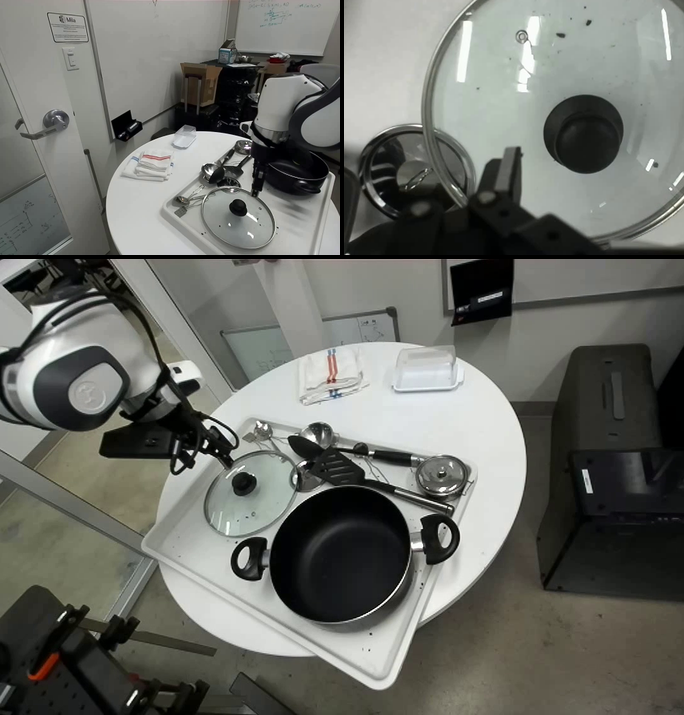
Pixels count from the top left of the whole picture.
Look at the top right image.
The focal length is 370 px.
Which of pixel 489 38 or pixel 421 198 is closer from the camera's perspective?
pixel 489 38

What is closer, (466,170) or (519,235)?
(519,235)

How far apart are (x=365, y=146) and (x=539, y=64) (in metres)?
0.166

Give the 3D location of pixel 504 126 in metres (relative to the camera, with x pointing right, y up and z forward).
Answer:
(-0.007, 0.001, 0.317)

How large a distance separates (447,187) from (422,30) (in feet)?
0.436

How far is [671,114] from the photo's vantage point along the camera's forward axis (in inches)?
11.94

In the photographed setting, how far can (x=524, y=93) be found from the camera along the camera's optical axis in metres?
0.306

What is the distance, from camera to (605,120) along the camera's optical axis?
0.829ft

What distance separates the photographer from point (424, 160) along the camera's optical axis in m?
0.332

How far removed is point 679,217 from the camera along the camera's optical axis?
0.338 meters

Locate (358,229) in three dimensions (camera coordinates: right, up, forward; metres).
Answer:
(-0.144, -0.096, 0.363)

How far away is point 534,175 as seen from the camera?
0.332 meters

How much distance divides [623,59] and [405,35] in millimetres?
174

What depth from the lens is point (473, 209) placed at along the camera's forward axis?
0.114 metres

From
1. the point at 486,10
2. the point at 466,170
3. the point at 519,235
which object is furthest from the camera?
the point at 466,170

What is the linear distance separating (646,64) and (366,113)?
23.6 cm

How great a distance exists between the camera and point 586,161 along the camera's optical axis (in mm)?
258
